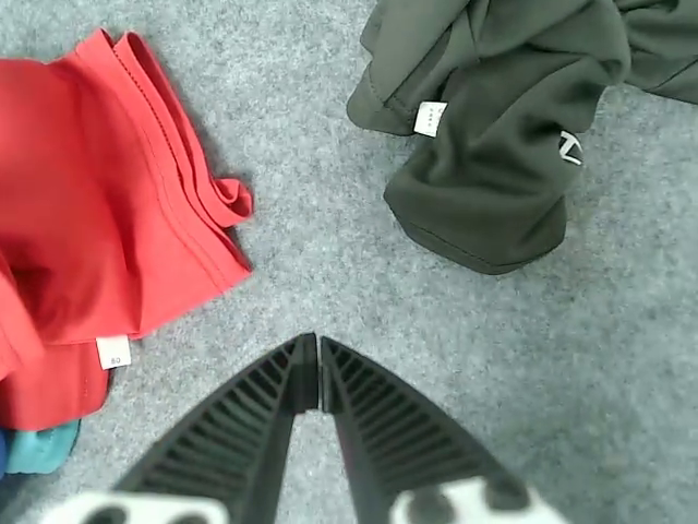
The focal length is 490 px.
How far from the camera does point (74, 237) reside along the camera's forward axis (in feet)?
0.74

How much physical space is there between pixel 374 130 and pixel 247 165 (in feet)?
0.23

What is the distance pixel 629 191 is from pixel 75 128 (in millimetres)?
269

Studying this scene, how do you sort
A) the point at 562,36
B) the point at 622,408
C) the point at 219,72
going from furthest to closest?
1. the point at 219,72
2. the point at 622,408
3. the point at 562,36

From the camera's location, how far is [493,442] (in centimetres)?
24.1

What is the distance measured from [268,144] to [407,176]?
79 millimetres

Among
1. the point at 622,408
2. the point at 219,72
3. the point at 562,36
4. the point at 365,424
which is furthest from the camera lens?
the point at 219,72

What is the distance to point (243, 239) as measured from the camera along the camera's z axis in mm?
259

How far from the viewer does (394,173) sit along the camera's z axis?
250 millimetres

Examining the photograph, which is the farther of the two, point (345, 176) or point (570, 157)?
point (345, 176)

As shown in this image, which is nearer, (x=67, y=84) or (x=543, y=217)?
(x=543, y=217)

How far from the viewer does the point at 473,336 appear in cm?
24.4

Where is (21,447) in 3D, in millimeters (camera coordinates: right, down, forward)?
(-160, 90, 241)

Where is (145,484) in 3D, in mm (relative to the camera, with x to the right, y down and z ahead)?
(-33, 36, 80)

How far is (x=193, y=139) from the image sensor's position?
0.818 ft

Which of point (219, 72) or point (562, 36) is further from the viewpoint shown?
point (219, 72)

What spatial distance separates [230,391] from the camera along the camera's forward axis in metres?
0.11

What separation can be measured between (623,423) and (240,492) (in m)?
0.22

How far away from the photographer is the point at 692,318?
0.23 m

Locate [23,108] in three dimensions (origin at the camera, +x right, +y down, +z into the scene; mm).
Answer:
(-142, -68, 217)

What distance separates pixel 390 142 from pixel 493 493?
199mm

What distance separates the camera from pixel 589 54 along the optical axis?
8.17 inches

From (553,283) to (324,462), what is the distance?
0.14 meters
